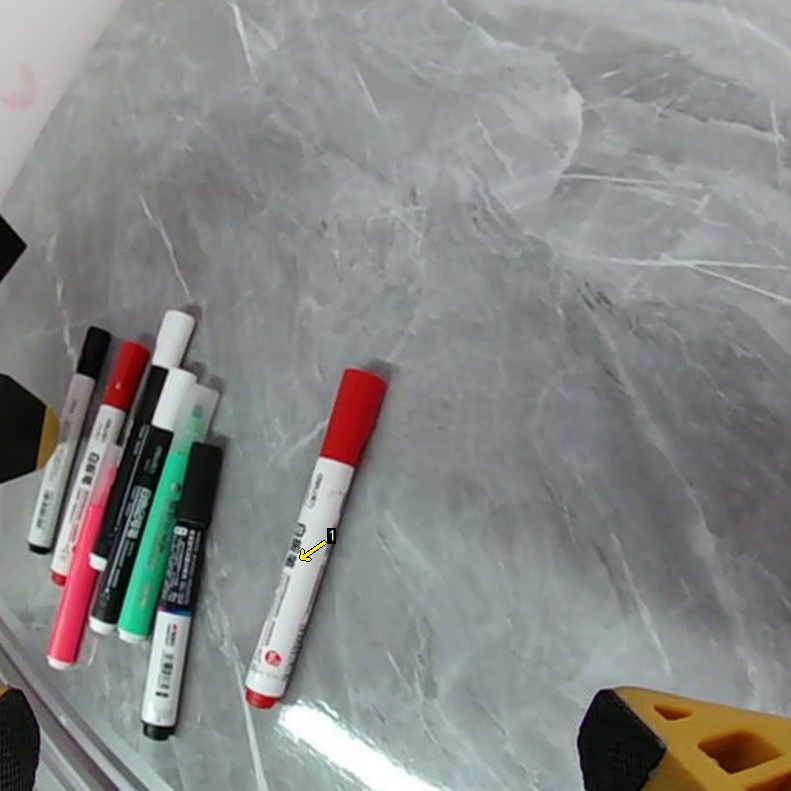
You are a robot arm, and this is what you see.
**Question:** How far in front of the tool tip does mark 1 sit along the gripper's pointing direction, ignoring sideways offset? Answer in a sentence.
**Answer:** Along where the gripper points, the separation between its tips and mark 1 is 0.143 m.

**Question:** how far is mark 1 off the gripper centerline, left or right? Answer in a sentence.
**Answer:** Centering the tool tip on mark 1 calls for a sideways translation of 0.004 m left.

